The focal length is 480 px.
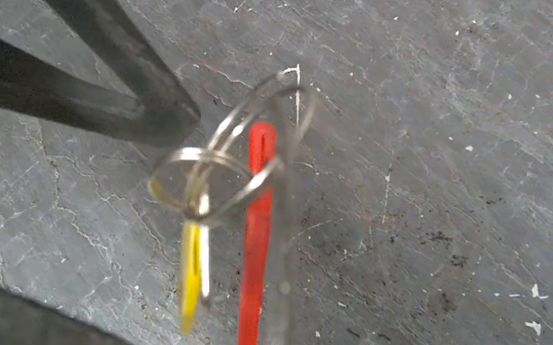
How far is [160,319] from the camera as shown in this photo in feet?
1.005

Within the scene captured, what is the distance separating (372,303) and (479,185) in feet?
0.430

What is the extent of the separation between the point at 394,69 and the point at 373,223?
0.457ft

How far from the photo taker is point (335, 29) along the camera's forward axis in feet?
1.416

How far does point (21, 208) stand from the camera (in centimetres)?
32.2

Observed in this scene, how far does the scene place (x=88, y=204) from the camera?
0.330 metres

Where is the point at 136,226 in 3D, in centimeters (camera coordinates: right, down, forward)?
(-10.0, 3.6, 32.9)

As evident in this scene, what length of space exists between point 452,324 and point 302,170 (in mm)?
146

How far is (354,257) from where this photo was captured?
0.344 metres

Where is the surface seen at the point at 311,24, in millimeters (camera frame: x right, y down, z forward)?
(29, -124, 430)

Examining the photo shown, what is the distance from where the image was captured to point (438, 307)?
339 mm

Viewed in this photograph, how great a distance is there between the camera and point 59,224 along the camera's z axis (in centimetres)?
32.2

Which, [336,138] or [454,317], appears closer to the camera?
[454,317]

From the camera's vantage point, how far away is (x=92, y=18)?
104mm

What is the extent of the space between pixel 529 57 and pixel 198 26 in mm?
304
